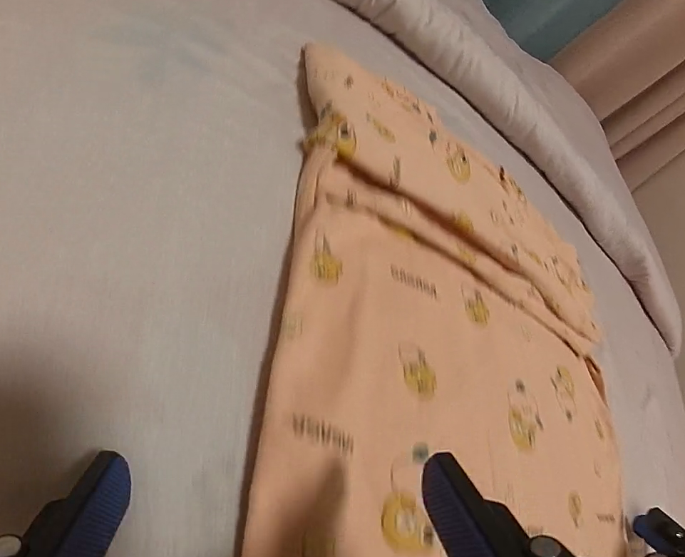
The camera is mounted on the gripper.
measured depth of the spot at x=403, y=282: 21.0 centimeters
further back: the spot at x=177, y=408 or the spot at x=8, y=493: the spot at x=177, y=408
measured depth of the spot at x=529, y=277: 30.9 centimeters
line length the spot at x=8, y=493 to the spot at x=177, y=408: 5.5 centimeters
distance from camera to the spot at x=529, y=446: 21.5 centimeters
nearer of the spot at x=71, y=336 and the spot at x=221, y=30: the spot at x=71, y=336
